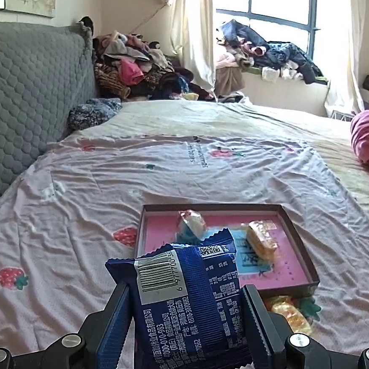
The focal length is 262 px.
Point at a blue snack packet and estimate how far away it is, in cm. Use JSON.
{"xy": [188, 305], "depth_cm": 11.5}
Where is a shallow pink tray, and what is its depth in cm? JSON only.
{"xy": [302, 252], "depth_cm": 46.1}
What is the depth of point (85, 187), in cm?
64.6
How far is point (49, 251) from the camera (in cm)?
46.1
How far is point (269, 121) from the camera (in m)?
1.28
